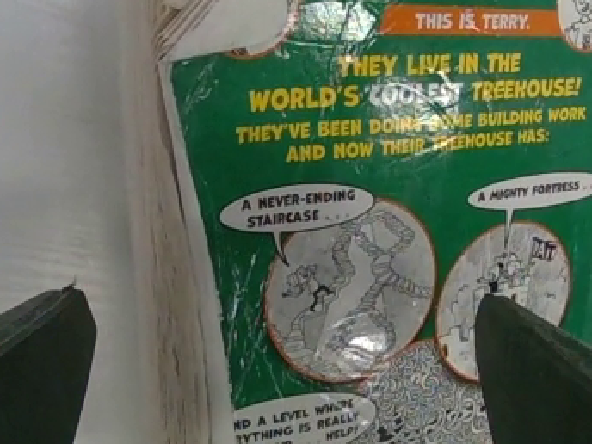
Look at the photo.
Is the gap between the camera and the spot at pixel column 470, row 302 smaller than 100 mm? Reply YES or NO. NO
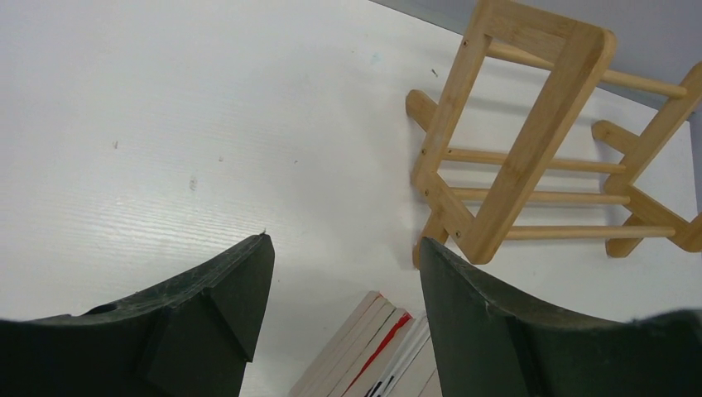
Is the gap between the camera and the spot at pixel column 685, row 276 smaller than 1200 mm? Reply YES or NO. YES
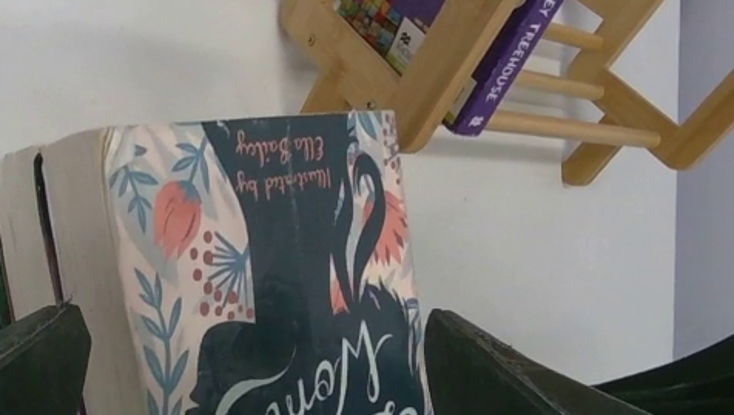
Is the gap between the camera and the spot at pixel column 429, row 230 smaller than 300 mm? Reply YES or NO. NO
